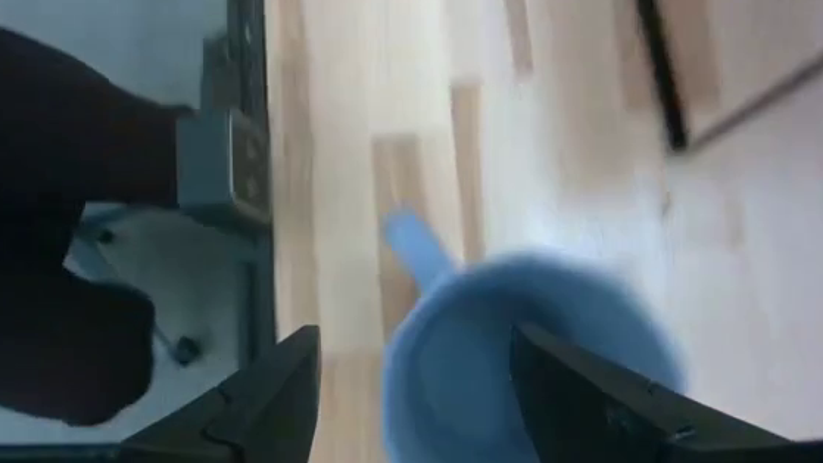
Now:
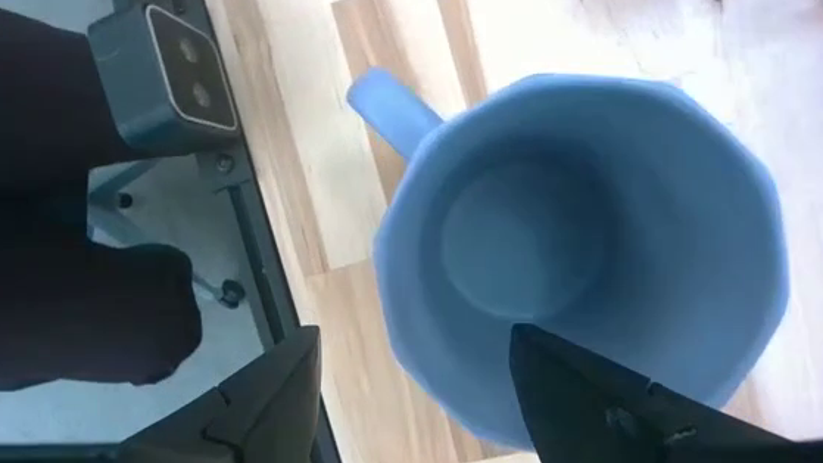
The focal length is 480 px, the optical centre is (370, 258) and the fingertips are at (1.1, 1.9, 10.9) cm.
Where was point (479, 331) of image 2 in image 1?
[441, 441]
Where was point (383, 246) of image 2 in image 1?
[391, 359]
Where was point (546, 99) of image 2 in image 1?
[536, 269]
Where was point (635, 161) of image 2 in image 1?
[586, 324]
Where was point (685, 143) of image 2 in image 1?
[623, 320]
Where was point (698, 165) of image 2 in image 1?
[629, 337]
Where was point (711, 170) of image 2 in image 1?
[638, 342]
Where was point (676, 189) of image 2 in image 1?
[612, 351]
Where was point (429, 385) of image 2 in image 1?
out of view
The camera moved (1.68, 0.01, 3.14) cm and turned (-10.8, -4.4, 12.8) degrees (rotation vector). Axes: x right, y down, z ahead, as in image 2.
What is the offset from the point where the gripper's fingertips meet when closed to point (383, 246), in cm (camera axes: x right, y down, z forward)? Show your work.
Match in image 1: (391, 359)
Lens distortion: small
With the camera's turn undone = (391, 359) rotated by (10.8, 4.4, -12.8) degrees = (439, 257)
Parallax in x = 439 - 383 = 56 px
Pixels from centre = 439 - 370 = 69 px
Depth = (focal length * move right - pixels from centre * move ahead) / parallax = (480 * 1.68 - 69 * 3.14) / 56 = (806.4 - 216.66) / 56 = 589.74 / 56 = 10.5 cm
Right of the camera = (x - centre x) * depth / focal length = (383 - 370) * 10.5 / 480 = 0.3 cm
Down from the camera = (y - centre y) * depth / focal length = (246 - 258) * 10.5 / 480 = -0.3 cm
From the fingertips = (right, down, depth) - fingertips = (0.3, -0.3, 10.5) - (1.1, 1.9, 10.9) = (-0.8, -2.2, -0.4) cm
Between the fingers? no
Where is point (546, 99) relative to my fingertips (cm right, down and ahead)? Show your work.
Match in image 1: (536, 269)
Lens distortion: small
With the camera's turn undone = (536, 269) rotated by (10.8, 4.4, -12.8) degrees = (570, 134)
Parallax in y = 134 - 99 = 35 px
Pixels from centre = 134 - 258 = -124 px
Depth = (focal length * move down - pixels from centre * move ahead) / parallax = (480 * 0.01 - (-124) * 3.14) / 35 = (4.8 - (-389.36)) / 35 = 394.16 / 35 = 11.3 cm
Right of the camera = (x - centre x) * depth / focal length = (546 - 370) * 11.3 / 480 = 4.1 cm
Down from the camera = (y - centre y) * depth / focal length = (99 - 258) * 11.3 / 480 = -3.7 cm
From the fingertips = (right, down, depth) - fingertips = (4.1, -3.7, 11.3) - (1.1, 1.9, 10.9) = (3.0, -5.6, 0.4) cm
Between the fingers? no
